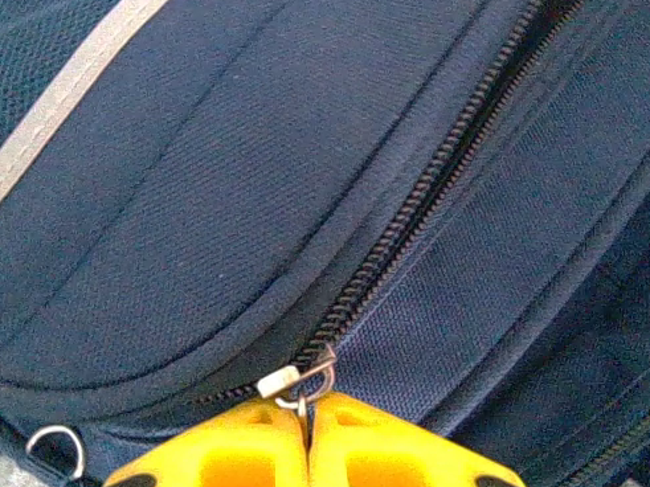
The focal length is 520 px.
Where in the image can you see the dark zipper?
(469, 136)

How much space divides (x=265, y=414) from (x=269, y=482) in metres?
0.01

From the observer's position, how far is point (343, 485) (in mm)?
63

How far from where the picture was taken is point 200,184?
9.0 cm

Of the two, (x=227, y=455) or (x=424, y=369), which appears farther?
(x=424, y=369)

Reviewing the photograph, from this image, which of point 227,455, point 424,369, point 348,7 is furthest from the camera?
point 424,369

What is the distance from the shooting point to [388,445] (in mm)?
73

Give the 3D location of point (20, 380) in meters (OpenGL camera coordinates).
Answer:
(-0.053, -0.024, -0.090)

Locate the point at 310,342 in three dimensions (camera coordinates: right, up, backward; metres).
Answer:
(-0.002, -0.016, -0.088)

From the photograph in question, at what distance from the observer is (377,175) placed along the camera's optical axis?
0.289 feet

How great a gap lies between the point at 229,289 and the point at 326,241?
0.059 ft

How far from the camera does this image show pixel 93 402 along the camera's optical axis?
87 millimetres

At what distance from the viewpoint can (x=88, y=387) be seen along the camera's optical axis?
88mm

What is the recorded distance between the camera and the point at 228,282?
8.6 centimetres

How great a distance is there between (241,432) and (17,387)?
0.04 metres

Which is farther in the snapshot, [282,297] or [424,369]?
[424,369]

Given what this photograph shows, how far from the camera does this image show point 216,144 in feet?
0.30
